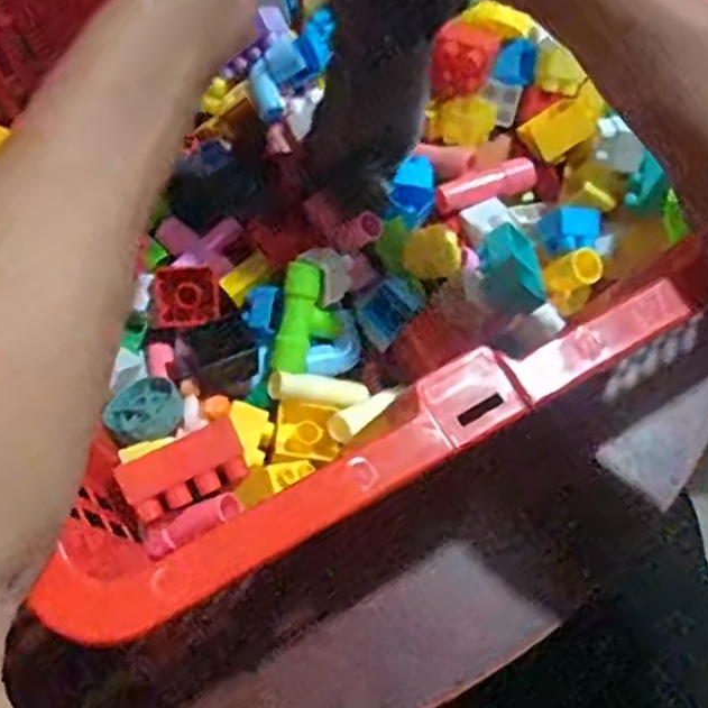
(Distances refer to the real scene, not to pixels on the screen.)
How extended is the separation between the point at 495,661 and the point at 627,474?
125 millimetres

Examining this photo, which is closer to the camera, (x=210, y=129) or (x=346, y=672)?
(x=346, y=672)

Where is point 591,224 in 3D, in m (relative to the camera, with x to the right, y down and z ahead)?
(0.126, -0.068, 0.438)

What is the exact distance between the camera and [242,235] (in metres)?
0.46

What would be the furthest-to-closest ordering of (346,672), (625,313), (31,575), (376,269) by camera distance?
(376,269) → (346,672) → (625,313) → (31,575)

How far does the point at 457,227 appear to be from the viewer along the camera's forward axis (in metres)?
0.46

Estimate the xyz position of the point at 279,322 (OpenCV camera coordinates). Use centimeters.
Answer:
(-3.9, -1.6, 41.9)

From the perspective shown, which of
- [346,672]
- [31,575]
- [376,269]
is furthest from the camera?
[376,269]

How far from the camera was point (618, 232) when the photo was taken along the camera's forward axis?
0.44 m

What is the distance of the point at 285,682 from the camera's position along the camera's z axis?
39.3 centimetres

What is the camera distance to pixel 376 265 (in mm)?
450

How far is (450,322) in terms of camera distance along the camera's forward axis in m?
0.42

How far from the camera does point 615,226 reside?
0.44 metres

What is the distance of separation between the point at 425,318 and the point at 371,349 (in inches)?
1.38

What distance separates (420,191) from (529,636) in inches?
9.52

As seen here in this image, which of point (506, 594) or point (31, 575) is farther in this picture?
point (506, 594)

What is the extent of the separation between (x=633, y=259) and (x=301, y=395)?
190 millimetres

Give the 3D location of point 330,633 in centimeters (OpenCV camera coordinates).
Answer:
(-1.2, 14.0, 40.6)

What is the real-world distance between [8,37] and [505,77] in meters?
0.28

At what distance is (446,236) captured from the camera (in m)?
0.43

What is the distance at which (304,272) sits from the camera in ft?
1.37

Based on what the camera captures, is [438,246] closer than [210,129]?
Yes

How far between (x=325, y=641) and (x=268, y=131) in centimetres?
28.6
